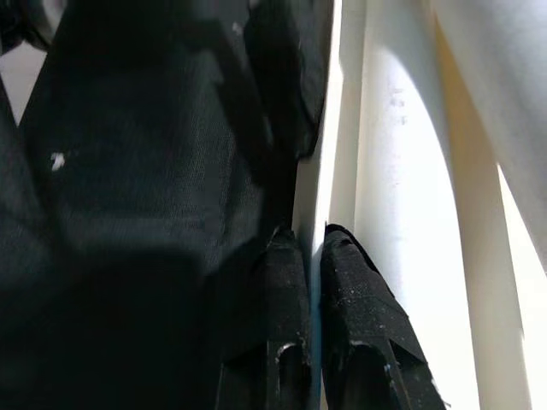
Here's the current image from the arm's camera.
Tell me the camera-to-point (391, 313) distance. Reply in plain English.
The range from the camera to point (391, 313) is 67 mm.
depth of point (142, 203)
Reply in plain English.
The camera sees point (142, 203) at a depth of 139 mm.
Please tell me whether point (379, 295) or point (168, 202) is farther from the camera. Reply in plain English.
Between point (379, 295) and point (168, 202), the greater distance from the camera belongs to point (168, 202).
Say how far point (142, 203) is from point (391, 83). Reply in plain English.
Point (142, 203) and point (391, 83) are 104 mm apart.
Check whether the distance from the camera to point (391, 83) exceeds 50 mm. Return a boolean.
true
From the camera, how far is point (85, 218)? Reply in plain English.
The estimated depth of point (85, 218) from the camera is 135 mm.
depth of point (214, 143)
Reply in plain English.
Point (214, 143) lies at roughly 153 mm from the camera.
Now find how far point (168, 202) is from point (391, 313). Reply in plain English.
A straight line from point (391, 313) to point (168, 202) would be 100 mm long.
